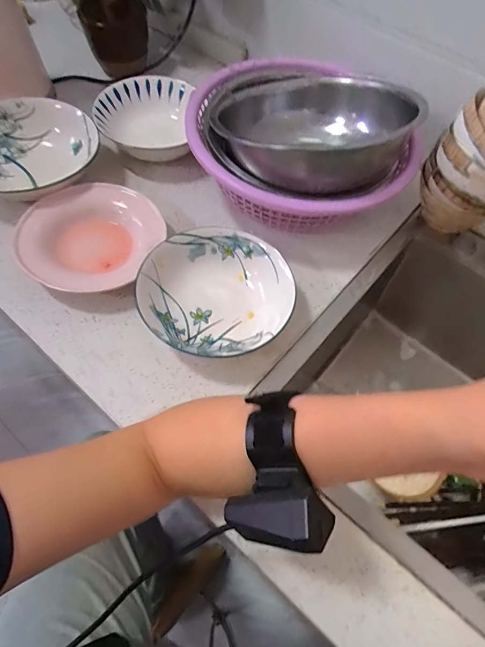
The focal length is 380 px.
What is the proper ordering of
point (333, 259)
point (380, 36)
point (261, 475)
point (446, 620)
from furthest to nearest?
1. point (380, 36)
2. point (333, 259)
3. point (446, 620)
4. point (261, 475)

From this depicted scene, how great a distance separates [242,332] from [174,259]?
0.122m

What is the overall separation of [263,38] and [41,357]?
1028mm

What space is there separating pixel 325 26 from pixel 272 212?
1.647ft

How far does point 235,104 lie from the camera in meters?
0.540

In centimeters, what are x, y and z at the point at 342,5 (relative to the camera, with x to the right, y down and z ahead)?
(18.2, -58.3, 69.7)

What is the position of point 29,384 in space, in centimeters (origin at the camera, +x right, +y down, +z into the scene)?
(-64.3, 18.5, 114.7)

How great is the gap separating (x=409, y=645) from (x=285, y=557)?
4.65 inches

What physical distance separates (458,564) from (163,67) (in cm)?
88.5

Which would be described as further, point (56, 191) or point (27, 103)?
point (27, 103)

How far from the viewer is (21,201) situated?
1.610 feet

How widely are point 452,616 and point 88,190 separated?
0.601m

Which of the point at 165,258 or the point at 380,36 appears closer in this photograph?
the point at 165,258

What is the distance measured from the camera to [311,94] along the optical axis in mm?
516

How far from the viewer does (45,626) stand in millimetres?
456

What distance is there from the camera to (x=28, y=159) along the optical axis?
1.880 feet

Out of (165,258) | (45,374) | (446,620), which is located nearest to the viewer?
(446,620)

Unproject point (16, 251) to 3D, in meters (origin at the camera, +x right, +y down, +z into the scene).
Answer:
(-0.279, -0.089, 0.470)

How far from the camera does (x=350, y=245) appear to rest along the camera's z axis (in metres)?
0.536

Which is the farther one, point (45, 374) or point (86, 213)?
point (45, 374)

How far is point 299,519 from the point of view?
8.97 inches

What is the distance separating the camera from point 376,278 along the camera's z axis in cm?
51.4

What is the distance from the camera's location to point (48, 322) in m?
0.443
